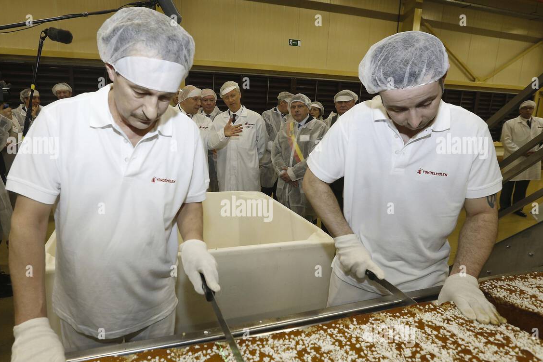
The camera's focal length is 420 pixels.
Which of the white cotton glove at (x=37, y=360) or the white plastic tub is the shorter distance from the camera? the white cotton glove
